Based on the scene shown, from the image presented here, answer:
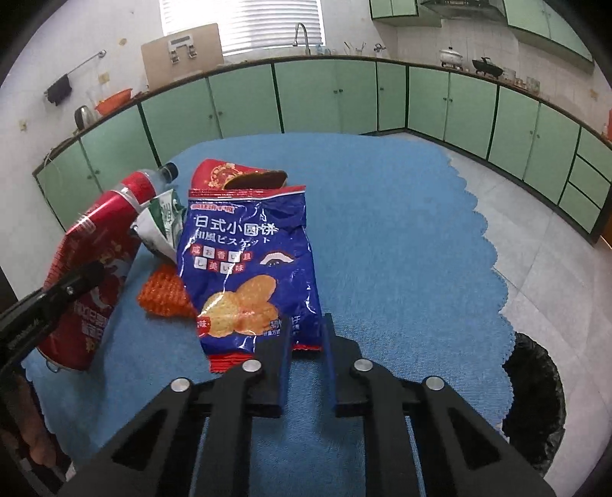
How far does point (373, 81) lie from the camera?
145.3cm

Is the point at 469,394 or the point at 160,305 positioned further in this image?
the point at 160,305

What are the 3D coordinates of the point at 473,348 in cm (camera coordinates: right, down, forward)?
(9.2, 4.9, 9.9)

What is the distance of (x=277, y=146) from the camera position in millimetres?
356

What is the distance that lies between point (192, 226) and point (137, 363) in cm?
10.2

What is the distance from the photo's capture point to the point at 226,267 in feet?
0.421

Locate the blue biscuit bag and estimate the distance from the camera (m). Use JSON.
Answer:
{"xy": [249, 264], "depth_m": 0.129}

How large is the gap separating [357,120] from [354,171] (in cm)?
175.6

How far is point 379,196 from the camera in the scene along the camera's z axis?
21.1 cm

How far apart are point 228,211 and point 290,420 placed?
0.412 feet

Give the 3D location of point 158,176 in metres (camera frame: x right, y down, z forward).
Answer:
(-0.206, -0.117, 0.262)

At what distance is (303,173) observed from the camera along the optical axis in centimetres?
26.7

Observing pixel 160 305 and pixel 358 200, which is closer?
pixel 160 305

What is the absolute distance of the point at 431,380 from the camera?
62 mm

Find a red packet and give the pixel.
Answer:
[230,174]

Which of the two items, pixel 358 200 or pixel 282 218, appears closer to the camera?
pixel 282 218

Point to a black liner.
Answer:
(536,398)

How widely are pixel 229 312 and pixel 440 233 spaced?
159 mm

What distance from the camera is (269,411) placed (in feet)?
0.198

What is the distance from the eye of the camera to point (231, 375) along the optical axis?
67 mm
